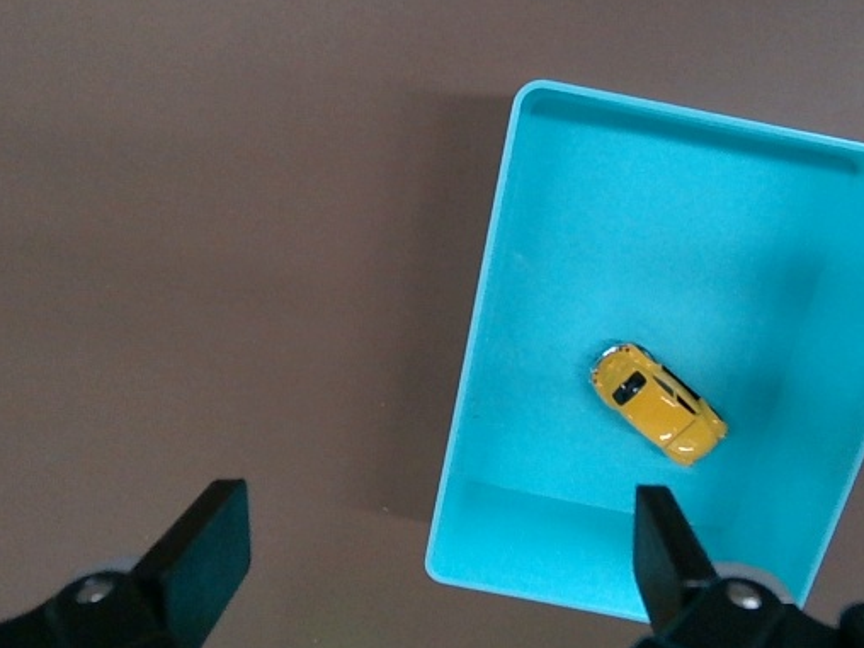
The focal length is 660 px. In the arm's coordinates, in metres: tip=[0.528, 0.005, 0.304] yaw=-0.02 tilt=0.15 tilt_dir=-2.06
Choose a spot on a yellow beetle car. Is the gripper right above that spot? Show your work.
Yellow beetle car: pixel (635, 385)
Spot straight below the gripper: (493, 272)
Error right in the picture ≈ 0.093 m
Error up in the picture ≈ -0.100 m
Picture right, in the arm's axes = (cos(yaw), sin(yaw)) = (cos(-0.02), sin(-0.02)) = (1.000, -0.020)
Picture up, in the arm's axes = (-sin(yaw), cos(yaw)) = (0.020, 1.000)
Move = error right × picture right + error up × picture up = 0.093 × (1.000, -0.020) + (-0.100) × (0.020, 1.000) = (0.091, -0.102) m
Target = tip + move = (0.528, 0.005) + (0.091, -0.102) = (0.619, -0.097) m
Distance to move = √(0.091² + (-0.102)²) = 0.137 m
Lined up (within 0.02 m)? 0.137 ≥ 0.02, so no
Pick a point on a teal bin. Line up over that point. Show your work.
Teal bin: pixel (767, 255)
Spot straight below the gripper: (493, 272)
Error right in the picture ≈ 0.185 m
Error up in the picture ≈ -0.014 m, ignoring height (the point only appears above the landing spot because of the viewpoint)
Picture right, in the arm's axes = (cos(yaw), sin(yaw)) = (cos(-0.02), sin(-0.02)) = (1.000, -0.020)
Picture up, in the arm's axes = (-sin(yaw), cos(yaw)) = (0.020, 1.000)
Move = error right × picture right + error up × picture up = 0.185 × (1.000, -0.020) + (-0.014) × (0.020, 1.000) = (0.185, -0.018) m
Target = tip + move = (0.528, 0.005) + (0.185, -0.018) = (0.713, -0.013) m
Distance to move = √(0.185² + (-0.018)²) = 0.186 m
Lined up to begin with (within 0.02 m)? 0.186 ≥ 0.02, so no
